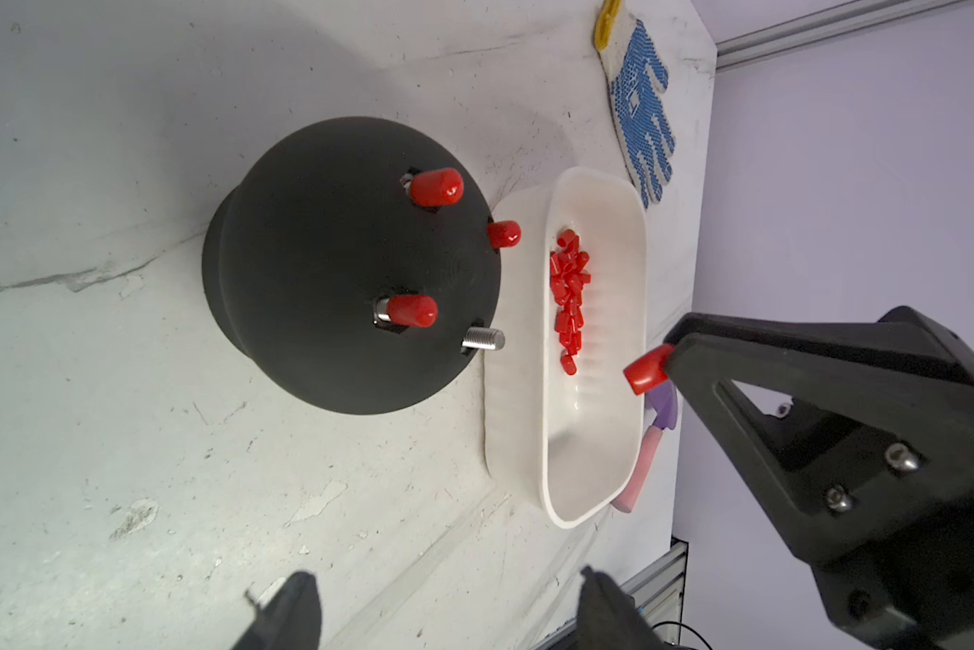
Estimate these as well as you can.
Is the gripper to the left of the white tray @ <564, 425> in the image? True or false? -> true
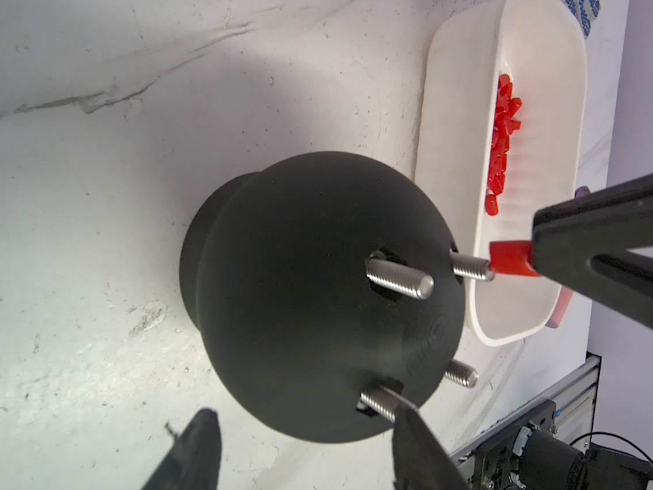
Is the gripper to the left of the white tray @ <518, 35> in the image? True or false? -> true
